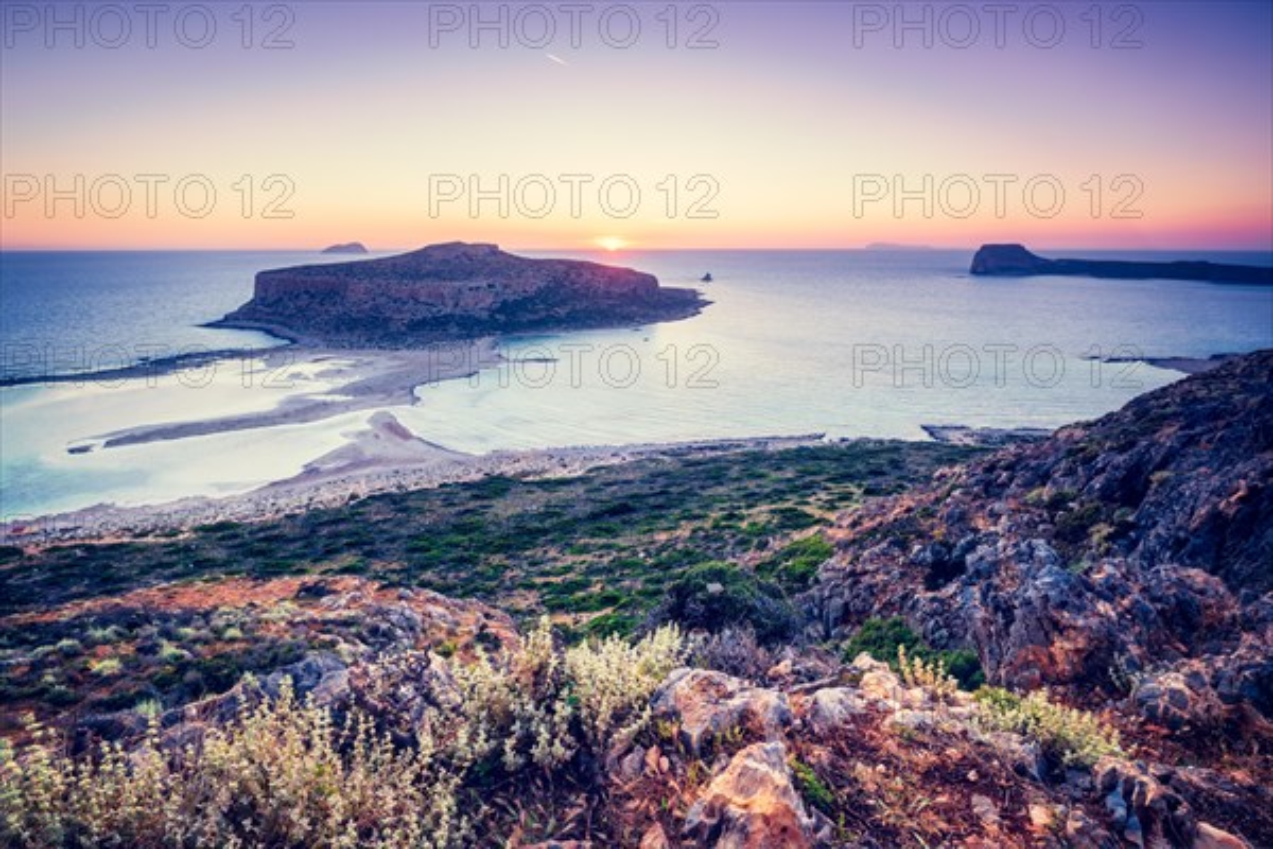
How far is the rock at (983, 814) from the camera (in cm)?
482.0
